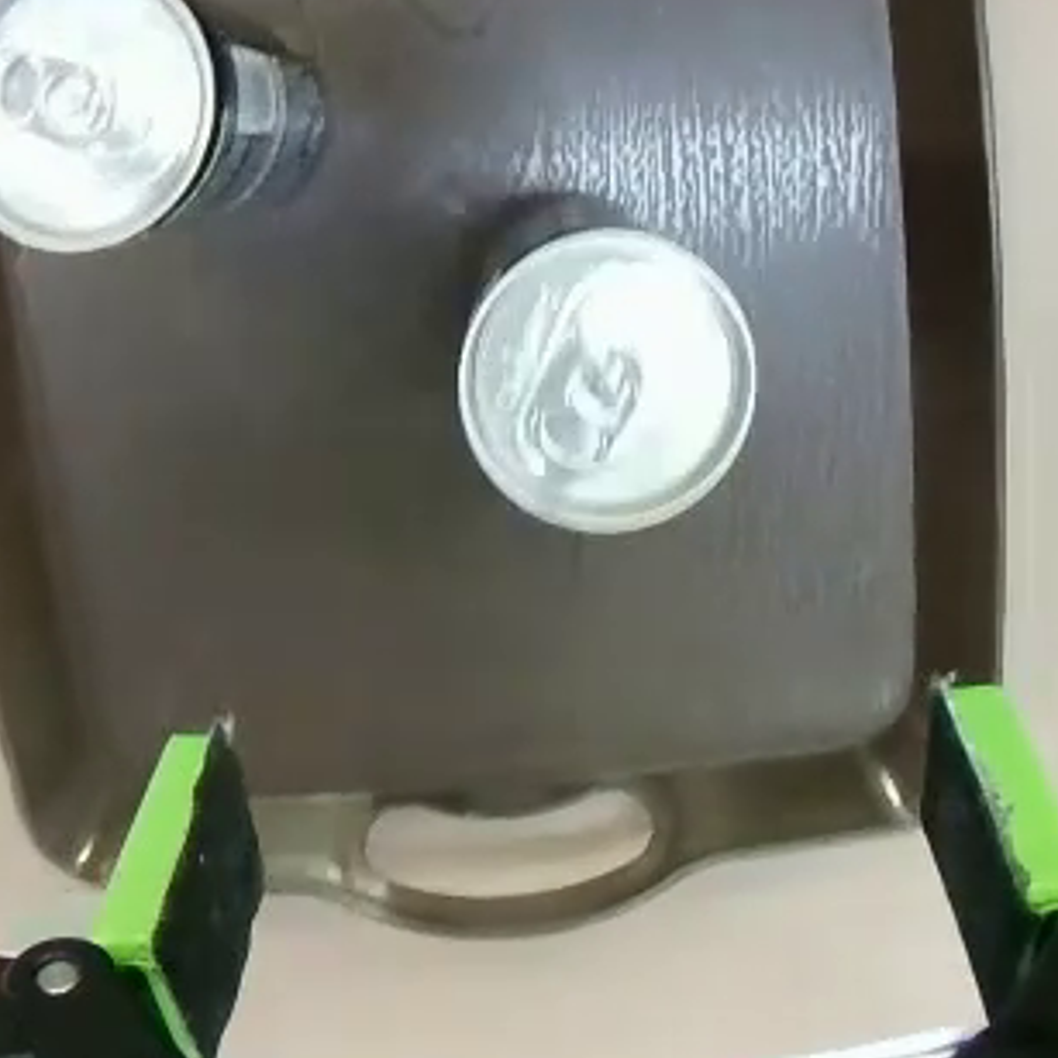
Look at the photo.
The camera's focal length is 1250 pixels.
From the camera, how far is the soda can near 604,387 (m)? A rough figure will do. Around 0.22 m.
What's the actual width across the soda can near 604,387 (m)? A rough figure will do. 0.05 m or so.
